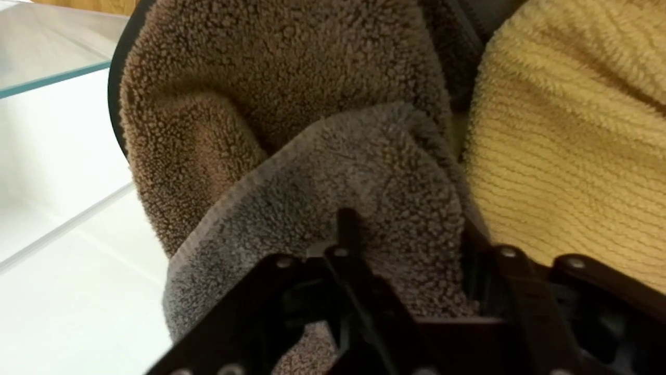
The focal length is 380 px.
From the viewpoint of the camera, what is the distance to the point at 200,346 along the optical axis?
0.085 m

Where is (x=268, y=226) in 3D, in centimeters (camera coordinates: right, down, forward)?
(-3.0, 1.7, 17.9)

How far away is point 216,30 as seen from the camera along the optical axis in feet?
0.557

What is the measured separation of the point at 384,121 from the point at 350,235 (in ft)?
0.173

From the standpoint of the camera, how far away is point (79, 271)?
123.5 centimetres

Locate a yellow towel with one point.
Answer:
(567, 157)

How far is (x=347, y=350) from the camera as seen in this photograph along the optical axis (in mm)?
88

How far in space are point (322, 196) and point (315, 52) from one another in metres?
0.065

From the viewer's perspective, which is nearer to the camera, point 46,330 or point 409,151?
point 409,151

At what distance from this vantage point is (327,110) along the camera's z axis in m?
0.187

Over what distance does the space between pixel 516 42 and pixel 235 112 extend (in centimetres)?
14.1

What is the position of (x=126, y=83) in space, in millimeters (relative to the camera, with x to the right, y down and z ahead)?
(-101, -52, 187)

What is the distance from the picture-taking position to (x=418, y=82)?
0.170 meters

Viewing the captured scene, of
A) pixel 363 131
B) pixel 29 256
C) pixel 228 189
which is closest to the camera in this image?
pixel 363 131

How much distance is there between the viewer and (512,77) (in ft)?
0.619

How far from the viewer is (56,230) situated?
538mm

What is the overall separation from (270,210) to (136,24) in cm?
19.5

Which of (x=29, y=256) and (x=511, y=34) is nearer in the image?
(x=511, y=34)
